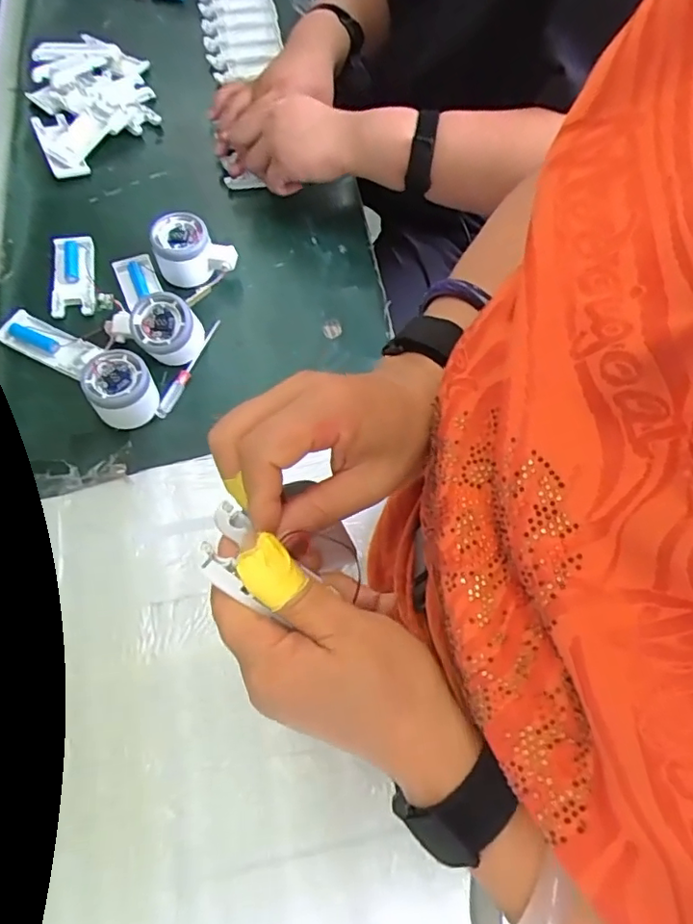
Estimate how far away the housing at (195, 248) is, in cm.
60.4
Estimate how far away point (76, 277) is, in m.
0.59
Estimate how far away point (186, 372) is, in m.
0.57
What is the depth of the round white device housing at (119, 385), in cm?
53.0
